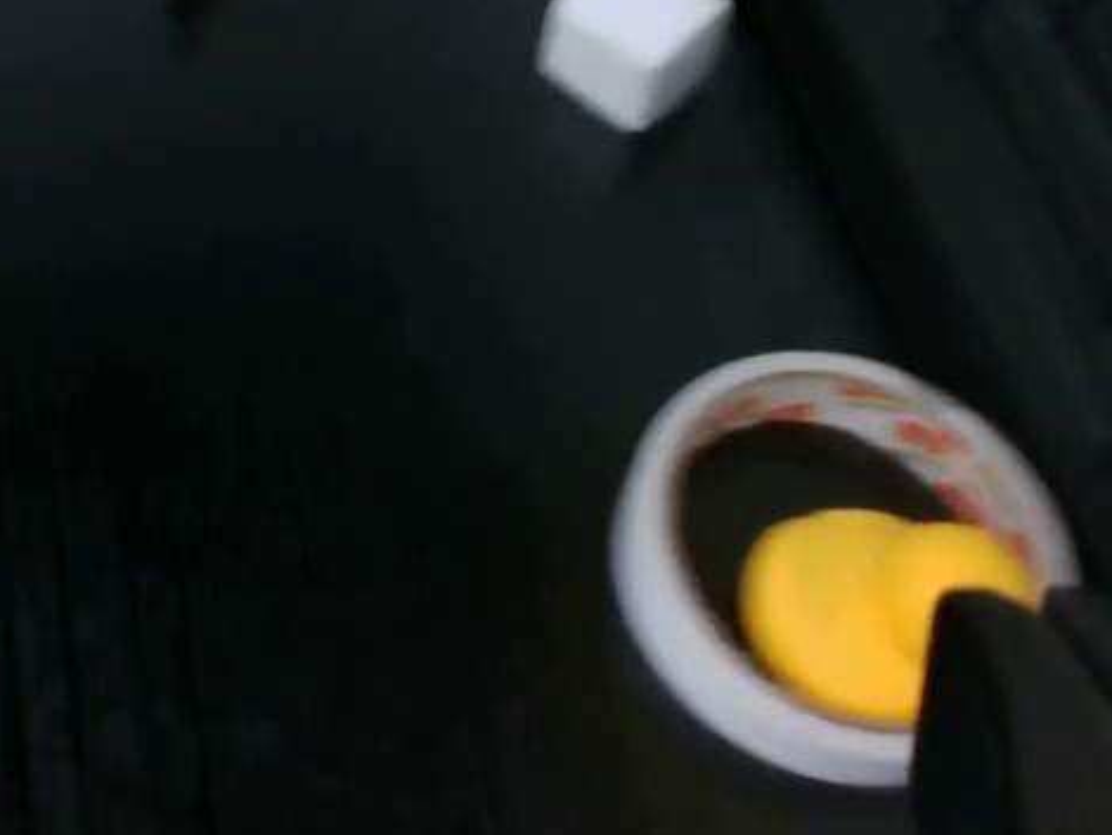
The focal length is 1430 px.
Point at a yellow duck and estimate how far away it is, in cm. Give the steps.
Pixel: (848, 609)
Opposite edges: (781, 685), (944, 520)
Apparent size = sqrt((944 - 781)^2 + (685 - 520)^2) = 232 px
Physical size: about 4.7 cm
Distance from the camera = focal length * physical size / apparent size = 1430 * 4.7 / 232 = 29.0 cm
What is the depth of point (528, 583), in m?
0.311
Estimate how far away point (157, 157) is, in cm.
35.8
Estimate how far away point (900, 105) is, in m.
0.387
